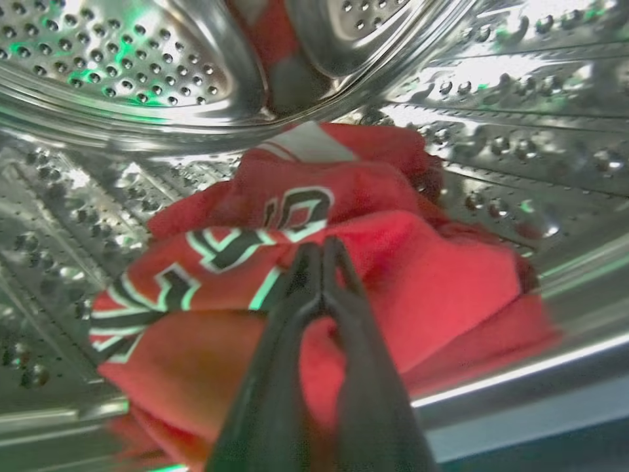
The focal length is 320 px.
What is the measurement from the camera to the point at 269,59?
309 millimetres

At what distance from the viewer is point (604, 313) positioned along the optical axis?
0.352ft

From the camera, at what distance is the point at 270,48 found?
0.986 ft

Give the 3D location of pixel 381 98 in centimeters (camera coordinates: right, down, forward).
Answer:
(6.9, -14.3, 33.0)

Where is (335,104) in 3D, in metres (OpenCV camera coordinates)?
(0.023, -0.144, 0.351)

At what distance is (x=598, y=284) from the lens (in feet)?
0.380

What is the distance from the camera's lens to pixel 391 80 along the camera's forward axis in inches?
12.90

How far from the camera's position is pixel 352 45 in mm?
304

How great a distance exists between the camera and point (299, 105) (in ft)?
1.167

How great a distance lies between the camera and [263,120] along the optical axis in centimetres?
35.4

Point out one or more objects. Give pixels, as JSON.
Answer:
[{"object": "clothes", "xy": [449, 288]}]
